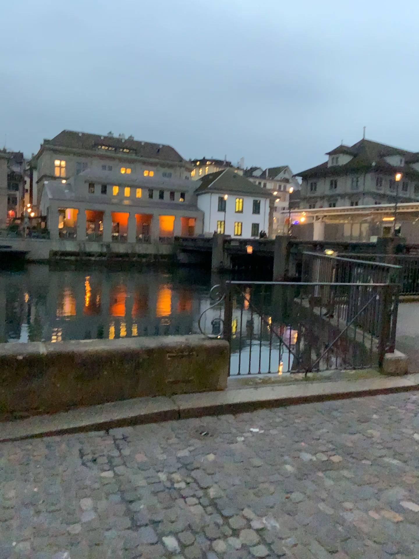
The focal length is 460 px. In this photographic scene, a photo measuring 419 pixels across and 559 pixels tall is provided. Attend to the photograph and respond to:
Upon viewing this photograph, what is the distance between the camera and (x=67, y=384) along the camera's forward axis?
3.91m

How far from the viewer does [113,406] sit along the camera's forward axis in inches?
154

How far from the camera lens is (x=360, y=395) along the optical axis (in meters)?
4.61

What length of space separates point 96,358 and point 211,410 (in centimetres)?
111

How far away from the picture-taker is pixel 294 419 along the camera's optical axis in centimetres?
387

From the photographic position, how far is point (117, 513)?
240cm

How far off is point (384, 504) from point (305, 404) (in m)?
1.74

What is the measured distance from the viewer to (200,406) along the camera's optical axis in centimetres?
409

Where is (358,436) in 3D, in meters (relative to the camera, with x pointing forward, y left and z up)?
(3.52, -1.14, -1.24)

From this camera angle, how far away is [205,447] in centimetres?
327

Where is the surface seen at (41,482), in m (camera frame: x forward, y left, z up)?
(2.71, 0.98, -1.22)

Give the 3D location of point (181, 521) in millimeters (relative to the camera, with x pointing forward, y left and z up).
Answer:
(2342, 139, -1259)

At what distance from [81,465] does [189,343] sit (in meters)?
1.60

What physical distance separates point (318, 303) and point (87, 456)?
9.50 feet

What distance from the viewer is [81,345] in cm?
391

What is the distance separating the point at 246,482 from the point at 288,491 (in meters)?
0.25

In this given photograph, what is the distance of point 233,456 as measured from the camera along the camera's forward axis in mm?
3133
